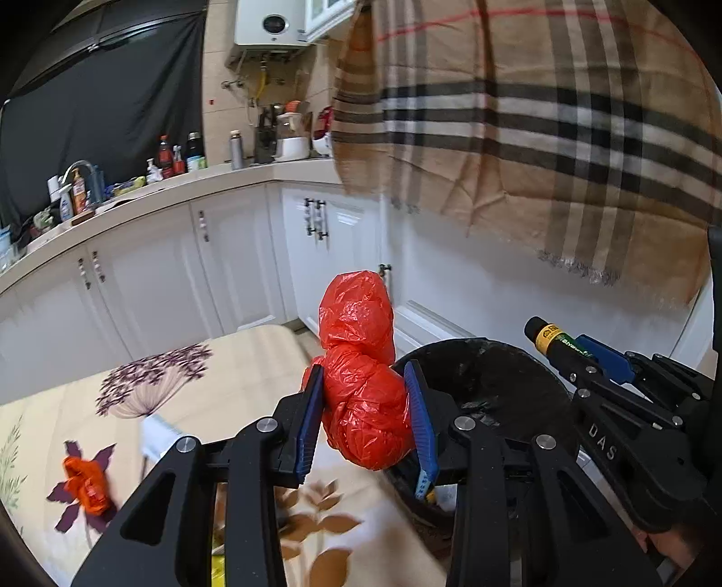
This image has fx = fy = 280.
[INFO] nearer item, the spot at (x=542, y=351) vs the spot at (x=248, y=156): the spot at (x=542, y=351)
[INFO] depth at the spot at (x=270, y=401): 223 millimeters
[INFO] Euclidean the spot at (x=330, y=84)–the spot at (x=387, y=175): 1013 millimeters
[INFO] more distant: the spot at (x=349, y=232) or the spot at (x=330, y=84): the spot at (x=330, y=84)
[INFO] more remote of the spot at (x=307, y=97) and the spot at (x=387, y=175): the spot at (x=307, y=97)
